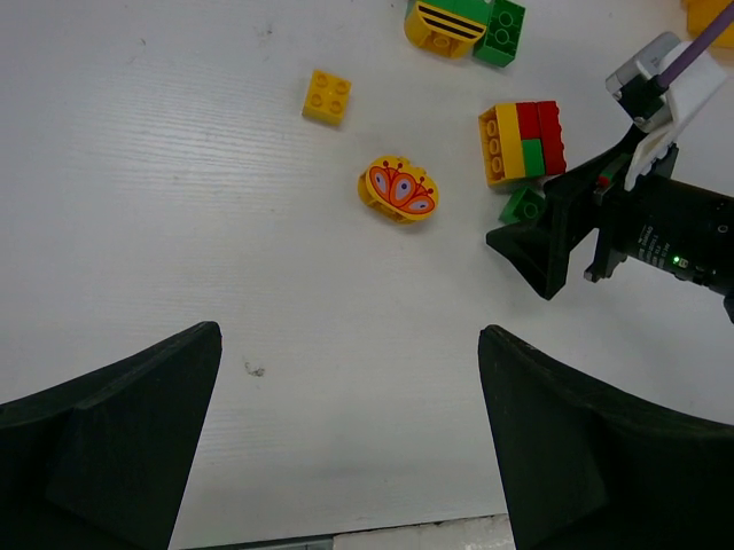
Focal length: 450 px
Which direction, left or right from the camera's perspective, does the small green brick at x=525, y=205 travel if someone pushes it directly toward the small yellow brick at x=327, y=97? Left
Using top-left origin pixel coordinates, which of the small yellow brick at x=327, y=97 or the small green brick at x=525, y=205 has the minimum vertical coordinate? The small yellow brick
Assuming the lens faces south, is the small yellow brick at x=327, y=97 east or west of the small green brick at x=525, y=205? East
